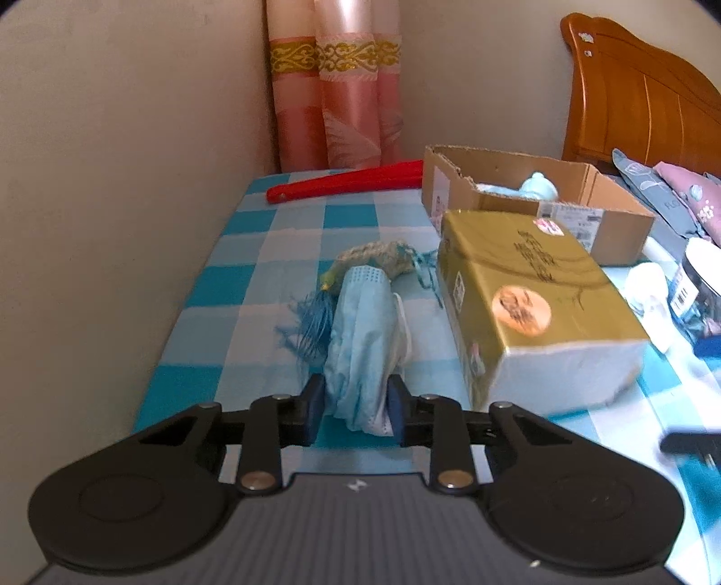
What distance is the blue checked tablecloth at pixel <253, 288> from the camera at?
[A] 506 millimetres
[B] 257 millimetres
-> B
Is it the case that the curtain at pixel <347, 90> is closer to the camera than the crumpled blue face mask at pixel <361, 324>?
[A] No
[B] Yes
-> A
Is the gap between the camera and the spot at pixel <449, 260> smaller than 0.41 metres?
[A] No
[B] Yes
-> B
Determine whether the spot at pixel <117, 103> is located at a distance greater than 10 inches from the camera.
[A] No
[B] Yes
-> A
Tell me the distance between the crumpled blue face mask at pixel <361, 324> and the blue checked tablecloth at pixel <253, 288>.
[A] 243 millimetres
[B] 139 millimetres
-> B
